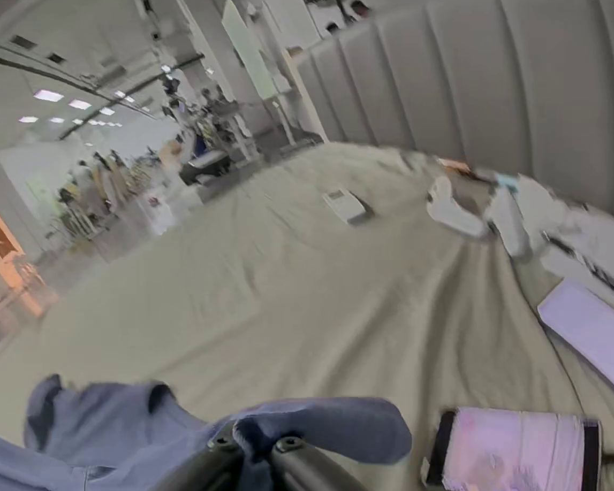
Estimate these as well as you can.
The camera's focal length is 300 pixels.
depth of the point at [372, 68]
About 66.2 cm.
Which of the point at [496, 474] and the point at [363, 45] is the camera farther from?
The point at [363, 45].
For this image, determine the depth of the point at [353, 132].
About 91.7 cm.
